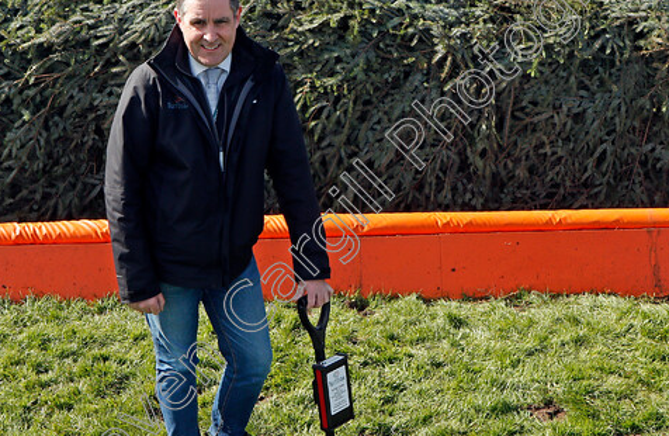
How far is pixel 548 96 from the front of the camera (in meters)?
5.36

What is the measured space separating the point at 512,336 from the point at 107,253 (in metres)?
2.32

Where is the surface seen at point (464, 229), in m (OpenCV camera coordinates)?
(0.77, 0.07, 4.74)

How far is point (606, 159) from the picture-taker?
555cm

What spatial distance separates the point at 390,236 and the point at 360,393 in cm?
122

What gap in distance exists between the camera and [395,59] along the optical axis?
5220 mm

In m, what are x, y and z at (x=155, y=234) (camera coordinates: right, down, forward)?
(-0.65, 0.06, 2.71)

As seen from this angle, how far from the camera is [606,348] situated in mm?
4196

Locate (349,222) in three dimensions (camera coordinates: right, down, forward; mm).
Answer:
(82, 26, 4672)

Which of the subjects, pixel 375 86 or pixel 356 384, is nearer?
pixel 356 384

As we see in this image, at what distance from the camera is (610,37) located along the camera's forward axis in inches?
213

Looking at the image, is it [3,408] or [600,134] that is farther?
[600,134]

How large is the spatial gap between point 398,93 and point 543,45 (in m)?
1.04

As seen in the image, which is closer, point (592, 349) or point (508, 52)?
point (592, 349)

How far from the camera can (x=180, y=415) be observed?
2.94 m

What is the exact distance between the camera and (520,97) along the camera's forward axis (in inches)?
212

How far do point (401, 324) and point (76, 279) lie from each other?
6.21 ft

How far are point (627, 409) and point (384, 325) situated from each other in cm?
124

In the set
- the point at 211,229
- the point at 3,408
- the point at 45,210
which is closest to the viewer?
the point at 211,229

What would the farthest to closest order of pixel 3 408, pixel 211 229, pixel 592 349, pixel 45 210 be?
pixel 45 210 > pixel 592 349 > pixel 3 408 > pixel 211 229

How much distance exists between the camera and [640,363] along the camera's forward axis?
4.06 m

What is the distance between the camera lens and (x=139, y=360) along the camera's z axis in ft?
12.6

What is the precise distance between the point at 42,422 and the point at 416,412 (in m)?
1.68
